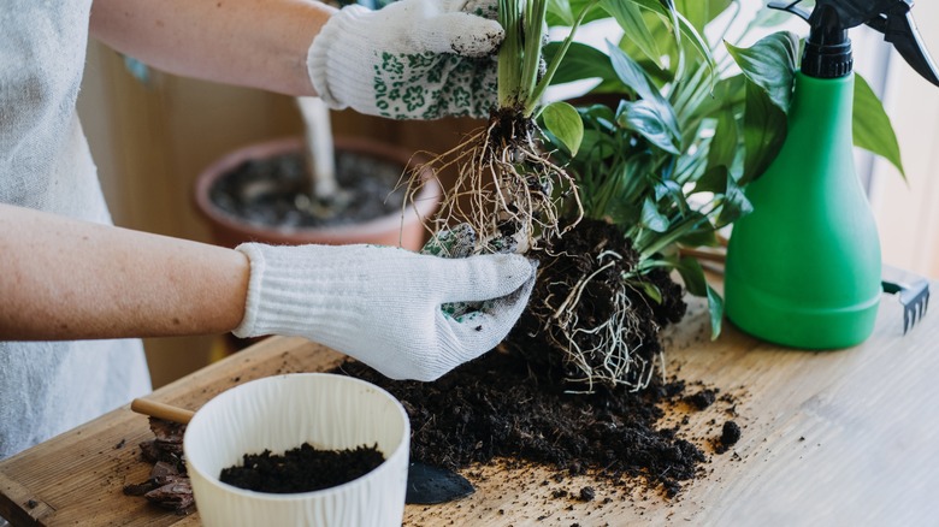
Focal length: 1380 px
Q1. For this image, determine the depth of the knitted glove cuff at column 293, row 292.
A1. It's 84.9 cm away.

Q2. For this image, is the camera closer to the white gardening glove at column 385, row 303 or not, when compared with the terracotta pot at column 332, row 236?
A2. Yes.

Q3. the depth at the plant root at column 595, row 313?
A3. I'd say 99.8 cm.

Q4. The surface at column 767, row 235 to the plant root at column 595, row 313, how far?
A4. roughly 14.6 cm

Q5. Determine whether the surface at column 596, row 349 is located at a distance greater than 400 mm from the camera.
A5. Yes.

